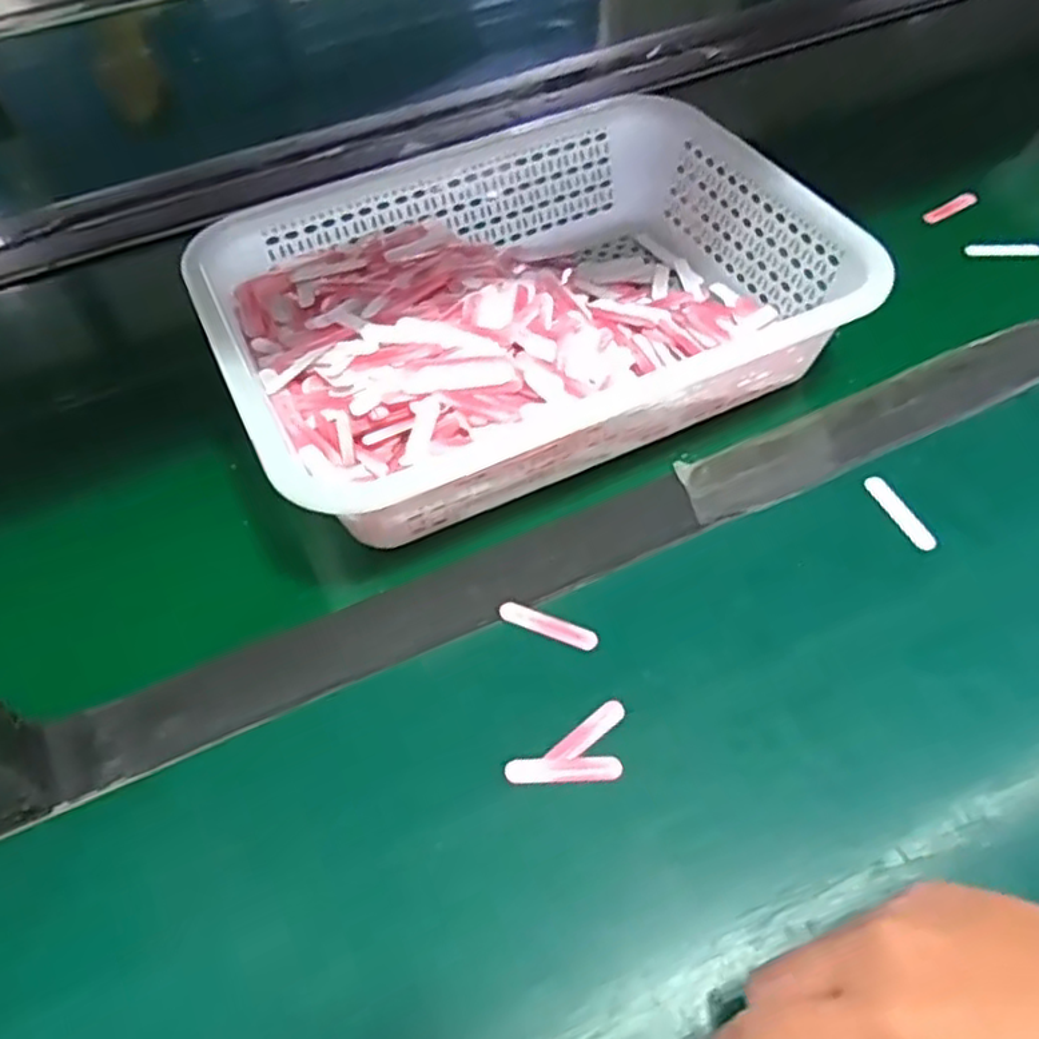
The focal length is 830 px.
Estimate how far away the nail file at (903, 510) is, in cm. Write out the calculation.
Edge pixels: (868, 478), (932, 550)
True size ≈ 5.3 cm
Size in the image = √((932 − 868)² + (550 − 478)²) = 96 px
Depth = focal length × true size ÷ size in the image = 830 × 5.3 ÷ 96 = 45.8 cm
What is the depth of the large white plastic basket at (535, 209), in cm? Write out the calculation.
Edge pixels: (263, 471), (861, 226)
True size ≈ 40.1 cm
Size in the image = √((861 − 263)² + (471 − 226)²) = 646 px
Depth = focal length × true size ÷ size in the image = 830 × 40.1 ÷ 646 = 51.5 cm
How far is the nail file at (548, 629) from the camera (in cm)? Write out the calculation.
Edge pixels: (498, 608), (598, 644)
True size ≈ 5.3 cm
Size in the image = √((598 − 498)² + (644 − 608)²) = 106 px
Depth = focal length × true size ÷ size in the image = 830 × 5.3 ÷ 106 = 41.5 cm
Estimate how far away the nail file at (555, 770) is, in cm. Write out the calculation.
Edge pixels: (503, 773), (623, 769)
True size ≈ 5.4 cm
Size in the image = √((623 − 503)² + (773 − 769)²) = 120 px
Depth = focal length × true size ÷ size in the image = 830 × 5.4 ÷ 120 = 37.4 cm
